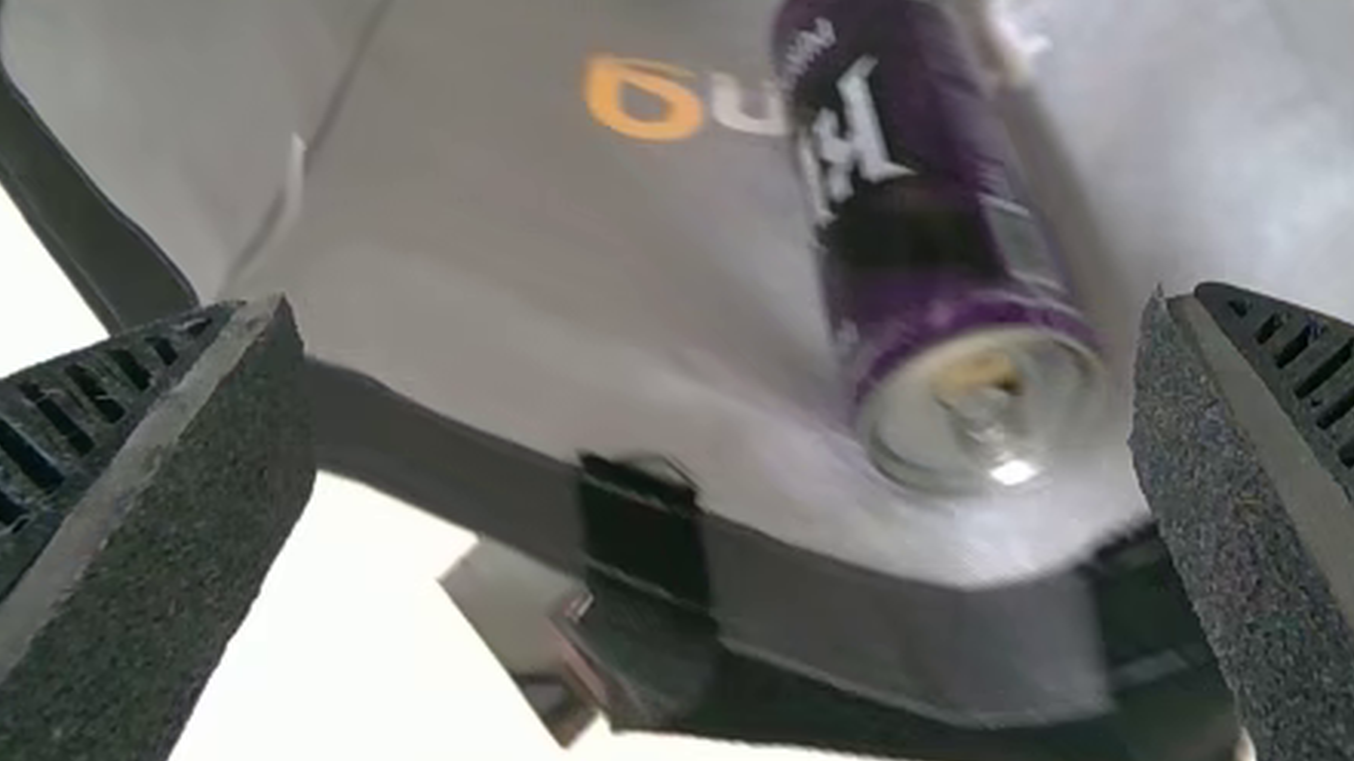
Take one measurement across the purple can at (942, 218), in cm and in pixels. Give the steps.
True size ≈ 5.0 cm
Endpoints: (817, 249), (1022, 199)
Apparent size = √((1022 − 817)² + (249 − 199)²) = 211 px
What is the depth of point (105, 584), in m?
0.077
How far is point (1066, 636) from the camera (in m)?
0.249
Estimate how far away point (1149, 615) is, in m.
0.243
